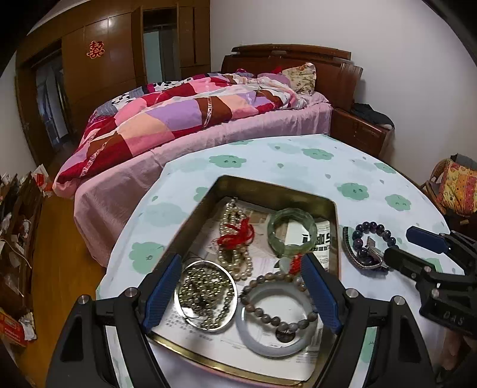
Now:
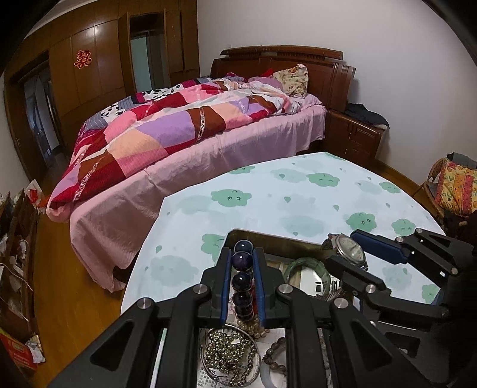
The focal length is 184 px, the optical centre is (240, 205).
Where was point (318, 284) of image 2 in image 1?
[305, 236]
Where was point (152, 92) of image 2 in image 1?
[163, 83]
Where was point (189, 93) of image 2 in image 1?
[199, 85]
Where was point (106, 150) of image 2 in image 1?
[115, 131]
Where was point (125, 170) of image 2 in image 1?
[132, 149]
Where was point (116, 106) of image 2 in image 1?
[127, 96]
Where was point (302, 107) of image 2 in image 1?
[308, 103]
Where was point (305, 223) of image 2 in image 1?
[295, 185]
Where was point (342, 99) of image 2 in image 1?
[348, 98]
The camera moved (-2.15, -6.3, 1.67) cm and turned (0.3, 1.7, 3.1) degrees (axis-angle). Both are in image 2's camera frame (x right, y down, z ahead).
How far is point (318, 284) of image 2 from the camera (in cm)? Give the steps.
Same point in image 1: (305, 236)
Lens distortion: too large to triangulate
Depth ~ 19.9 cm
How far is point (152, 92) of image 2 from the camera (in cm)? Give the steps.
Same point in image 1: (163, 83)
Lens distortion: too large to triangulate
Depth ~ 155.5 cm
